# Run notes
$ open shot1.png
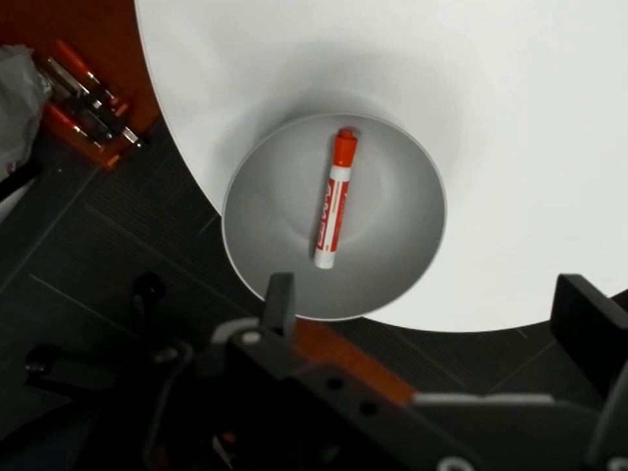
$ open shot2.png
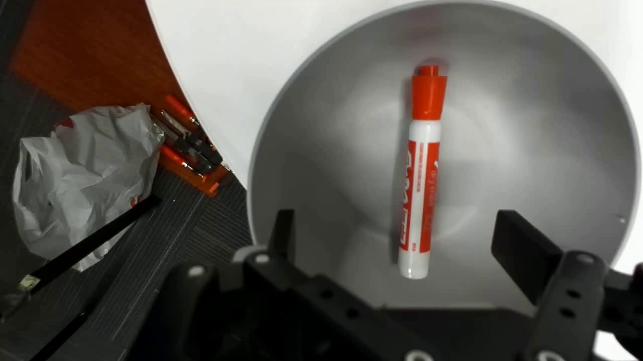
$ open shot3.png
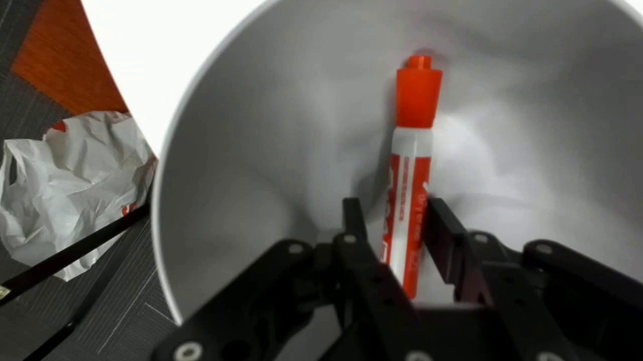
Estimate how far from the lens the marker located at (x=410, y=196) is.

6.0 inches

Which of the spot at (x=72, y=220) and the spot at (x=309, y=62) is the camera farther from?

the spot at (x=72, y=220)

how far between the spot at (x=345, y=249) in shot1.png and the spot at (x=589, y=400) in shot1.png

59.4 inches

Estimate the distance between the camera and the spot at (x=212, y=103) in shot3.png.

4.4 inches

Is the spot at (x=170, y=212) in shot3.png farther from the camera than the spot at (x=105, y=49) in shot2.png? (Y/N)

N

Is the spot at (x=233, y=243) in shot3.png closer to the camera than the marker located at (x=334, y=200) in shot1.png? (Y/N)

Y

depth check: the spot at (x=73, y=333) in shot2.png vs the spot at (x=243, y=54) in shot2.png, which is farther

the spot at (x=73, y=333) in shot2.png

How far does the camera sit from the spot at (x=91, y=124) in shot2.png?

31.6 inches

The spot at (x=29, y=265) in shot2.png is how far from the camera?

44.8 inches

